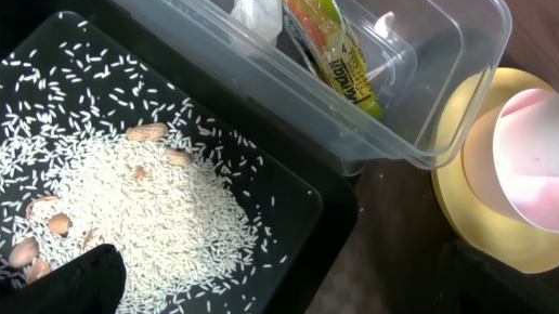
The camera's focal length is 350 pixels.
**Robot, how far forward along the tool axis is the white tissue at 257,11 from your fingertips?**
Along the tool axis, the white tissue at 257,11 sits beyond the tool tip by 19.6 cm.

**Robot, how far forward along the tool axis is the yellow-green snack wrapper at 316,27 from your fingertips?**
Along the tool axis, the yellow-green snack wrapper at 316,27 sits beyond the tool tip by 21.7 cm.

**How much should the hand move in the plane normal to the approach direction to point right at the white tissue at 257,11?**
Aligning the claw with the white tissue at 257,11 in the gripper frame takes 1.4 cm left and 4.2 cm up.

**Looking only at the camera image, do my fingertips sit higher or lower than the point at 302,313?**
The fingertips are higher in the camera image.

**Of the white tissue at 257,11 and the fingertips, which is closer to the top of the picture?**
The white tissue at 257,11 is closer to the top edge than the fingertips.

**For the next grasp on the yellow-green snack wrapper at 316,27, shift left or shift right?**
To center on the yellow-green snack wrapper at 316,27, the arm must translate right.

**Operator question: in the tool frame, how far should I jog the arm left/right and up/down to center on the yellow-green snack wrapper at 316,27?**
Aligning the claw with the yellow-green snack wrapper at 316,27 in the gripper frame takes 3.2 cm right and 2.8 cm up.

